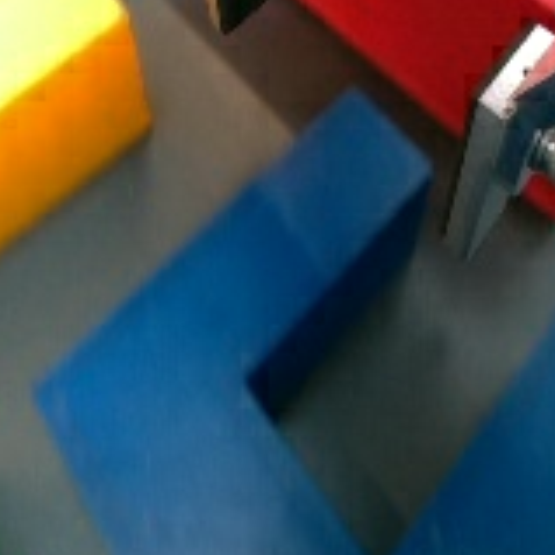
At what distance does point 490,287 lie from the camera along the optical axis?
15.9 centimetres

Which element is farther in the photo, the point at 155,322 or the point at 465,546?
the point at 155,322

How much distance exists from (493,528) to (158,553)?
0.065 meters

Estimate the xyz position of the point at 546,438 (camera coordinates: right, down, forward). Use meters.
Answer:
(0.056, 0.025, 0.113)

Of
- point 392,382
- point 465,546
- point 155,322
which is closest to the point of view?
point 465,546

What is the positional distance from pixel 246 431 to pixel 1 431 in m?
0.075

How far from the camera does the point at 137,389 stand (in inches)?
4.77

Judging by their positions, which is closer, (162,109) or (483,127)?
(483,127)

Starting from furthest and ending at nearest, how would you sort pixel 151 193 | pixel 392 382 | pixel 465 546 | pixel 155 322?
1. pixel 151 193
2. pixel 392 382
3. pixel 155 322
4. pixel 465 546

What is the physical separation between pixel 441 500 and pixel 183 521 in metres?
0.051

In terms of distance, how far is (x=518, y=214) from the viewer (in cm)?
16.8

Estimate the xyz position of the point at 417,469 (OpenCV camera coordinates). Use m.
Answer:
(0.036, 0.037, 0.141)

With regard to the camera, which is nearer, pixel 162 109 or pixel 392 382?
pixel 392 382

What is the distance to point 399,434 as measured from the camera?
0.145 m

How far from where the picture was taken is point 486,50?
149mm

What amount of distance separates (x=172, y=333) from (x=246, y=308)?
1.7 centimetres

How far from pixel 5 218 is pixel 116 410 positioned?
0.076 metres

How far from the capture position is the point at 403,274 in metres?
0.162

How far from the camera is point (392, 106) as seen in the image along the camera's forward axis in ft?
0.616

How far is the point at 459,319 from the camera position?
0.511ft

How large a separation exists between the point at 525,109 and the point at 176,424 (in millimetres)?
87

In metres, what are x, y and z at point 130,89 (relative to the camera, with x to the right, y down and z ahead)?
(-0.046, -0.045, 0.173)

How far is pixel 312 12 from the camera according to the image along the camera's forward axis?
0.208 meters
